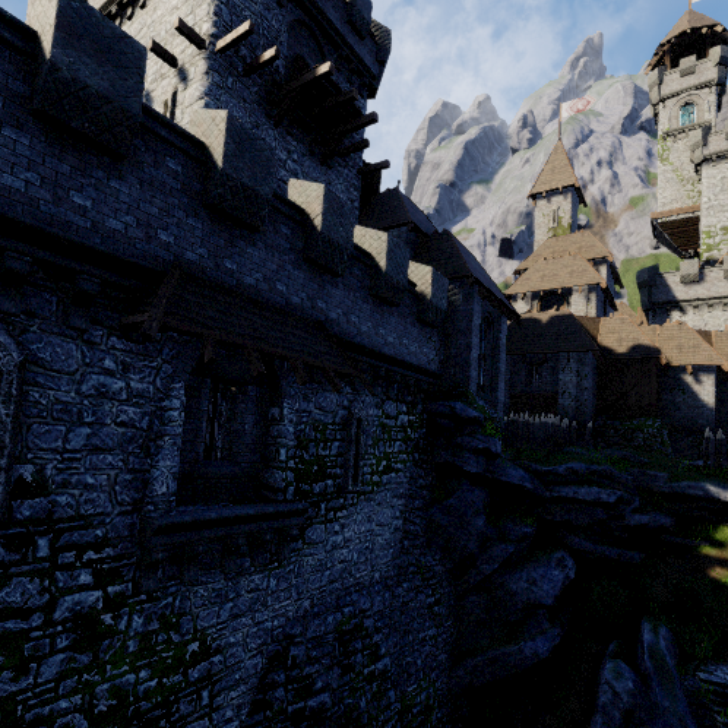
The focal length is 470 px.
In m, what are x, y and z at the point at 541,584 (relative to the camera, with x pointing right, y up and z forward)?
(6.78, -8.52, 18.00)

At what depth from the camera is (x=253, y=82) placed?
1870 cm

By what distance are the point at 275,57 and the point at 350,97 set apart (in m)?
3.32

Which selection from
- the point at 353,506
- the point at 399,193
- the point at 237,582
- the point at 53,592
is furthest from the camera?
the point at 399,193

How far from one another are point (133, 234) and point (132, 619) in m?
6.76

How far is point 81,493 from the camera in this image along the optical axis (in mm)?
7181

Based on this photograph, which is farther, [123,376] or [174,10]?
[174,10]

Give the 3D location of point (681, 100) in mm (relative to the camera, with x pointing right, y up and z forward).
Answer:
(34143, 28249, 55968)

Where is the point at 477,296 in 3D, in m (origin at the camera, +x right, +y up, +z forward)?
(4.98, 2.94, 21.68)

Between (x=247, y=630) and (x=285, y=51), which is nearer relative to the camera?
(x=247, y=630)

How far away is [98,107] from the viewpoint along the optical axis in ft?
23.0

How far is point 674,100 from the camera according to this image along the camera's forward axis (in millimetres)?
56111

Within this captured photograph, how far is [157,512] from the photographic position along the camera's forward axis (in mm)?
8042

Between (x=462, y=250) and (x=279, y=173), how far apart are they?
9.33 metres

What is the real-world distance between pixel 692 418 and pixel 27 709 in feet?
116

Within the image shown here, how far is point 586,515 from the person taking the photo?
66.9 ft

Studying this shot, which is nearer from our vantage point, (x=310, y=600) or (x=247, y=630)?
(x=247, y=630)

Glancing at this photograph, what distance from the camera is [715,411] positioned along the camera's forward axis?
32584 mm

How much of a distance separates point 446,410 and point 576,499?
754 cm

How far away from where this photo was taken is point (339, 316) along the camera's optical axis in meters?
12.7

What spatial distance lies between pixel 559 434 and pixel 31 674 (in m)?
24.5

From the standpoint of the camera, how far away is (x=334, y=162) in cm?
2296

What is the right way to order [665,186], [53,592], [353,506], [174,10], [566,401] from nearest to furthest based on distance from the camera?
[53,592], [353,506], [174,10], [566,401], [665,186]
